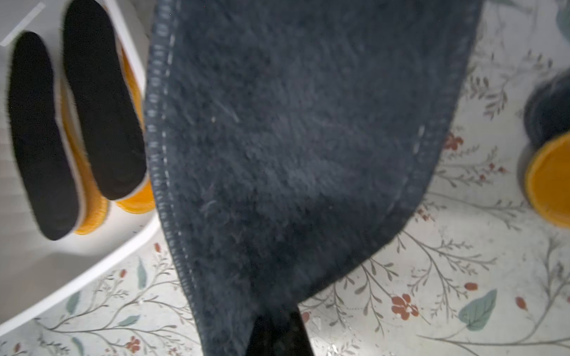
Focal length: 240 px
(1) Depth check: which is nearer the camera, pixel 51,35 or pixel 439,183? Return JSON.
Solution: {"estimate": "pixel 439,183"}
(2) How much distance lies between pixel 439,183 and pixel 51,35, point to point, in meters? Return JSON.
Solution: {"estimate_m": 0.461}
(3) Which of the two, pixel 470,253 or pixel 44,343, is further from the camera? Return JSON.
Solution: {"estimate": "pixel 44,343"}
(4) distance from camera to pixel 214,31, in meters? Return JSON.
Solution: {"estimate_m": 0.068}
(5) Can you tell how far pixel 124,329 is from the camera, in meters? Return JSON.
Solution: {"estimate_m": 0.237}
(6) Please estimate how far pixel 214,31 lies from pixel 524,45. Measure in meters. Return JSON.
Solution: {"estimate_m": 0.243}
